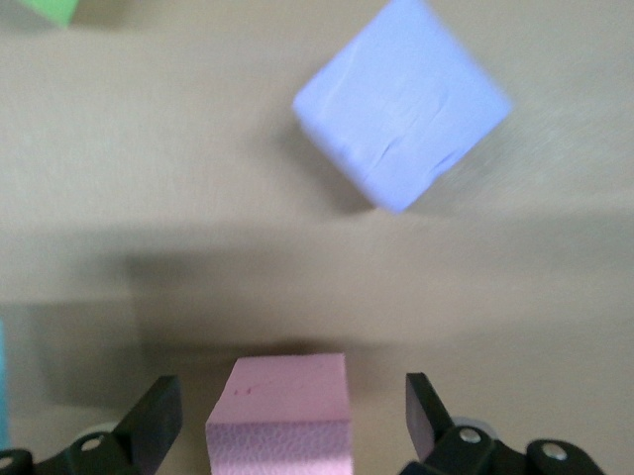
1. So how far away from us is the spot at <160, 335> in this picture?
I'd say 21.9 cm.
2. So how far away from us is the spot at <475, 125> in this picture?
I'd say 14.3 cm.
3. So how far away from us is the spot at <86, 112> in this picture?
I'd say 20.6 cm.
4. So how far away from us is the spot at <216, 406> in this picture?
I'd say 16.6 cm.
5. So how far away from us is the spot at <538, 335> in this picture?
I'd say 20.9 cm.
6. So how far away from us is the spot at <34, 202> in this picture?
I'd say 21.4 cm.
